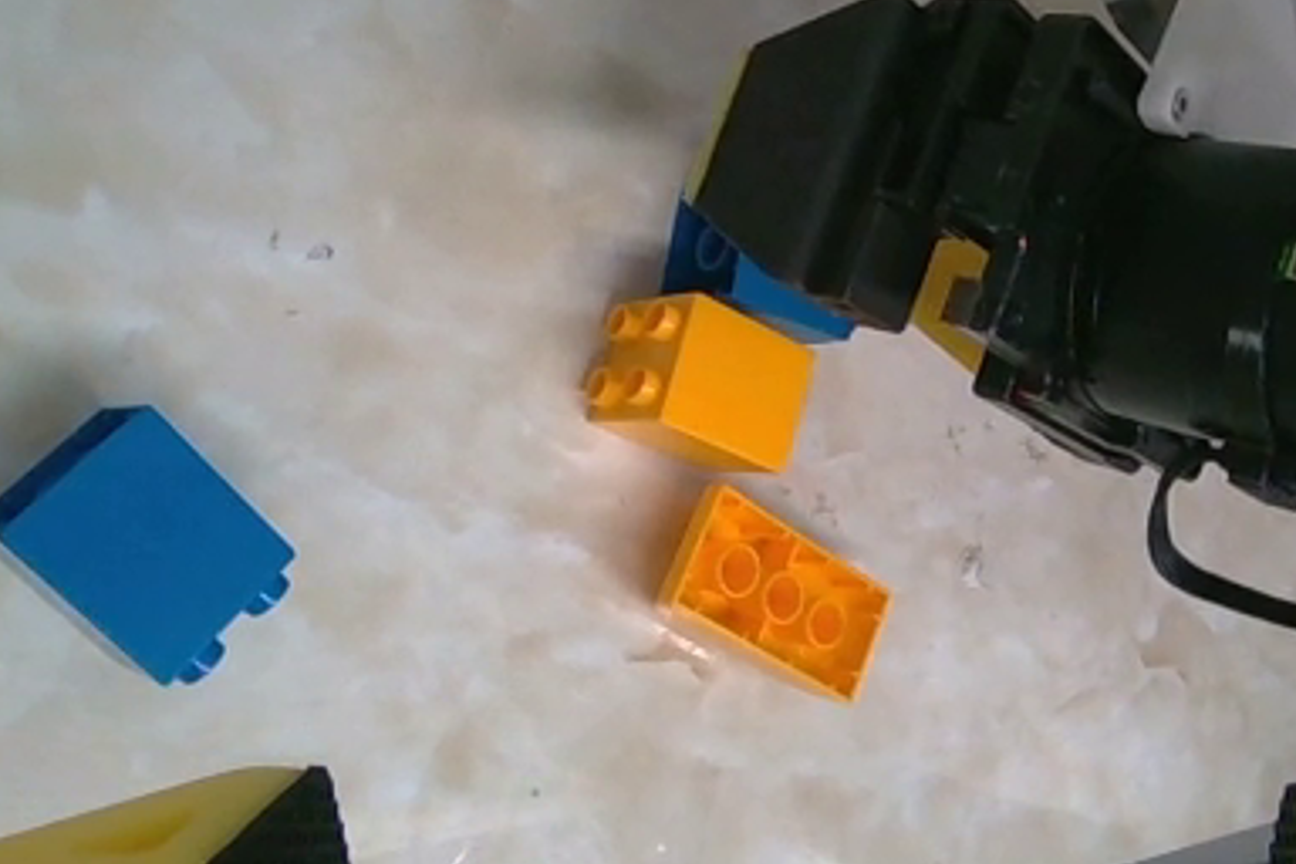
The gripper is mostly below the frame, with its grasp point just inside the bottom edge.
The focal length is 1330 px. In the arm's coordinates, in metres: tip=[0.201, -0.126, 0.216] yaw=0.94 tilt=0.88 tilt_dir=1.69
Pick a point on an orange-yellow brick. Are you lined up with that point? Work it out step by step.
Orange-yellow brick: at (696, 376)
Where the gripper would land if lowered vertically: (122, 630)
Error right in the picture ≈ 0.118 m
Error up in the picture ≈ 0.050 m
Picture right, in the arm's axes = (cos(yaw), sin(yaw)) = (cos(0.94), sin(0.94)) = (0.590, 0.808)
Picture up, in the arm's axes = (-sin(yaw), cos(yaw)) = (-0.808, 0.590)
Move = error right × picture right + error up × picture up = 0.118 × (0.590, 0.808) + 0.050 × (-0.808, 0.590) = (0.029, 0.125) m
New position = tip + move = (0.201, -0.126) + (0.029, 0.125) = (0.230, -0.001) m
Length of the move = √(0.029² + 0.125²) = 0.128 m
Lined up (within 0.02 m)? 0.128 ≥ 0.02, so no
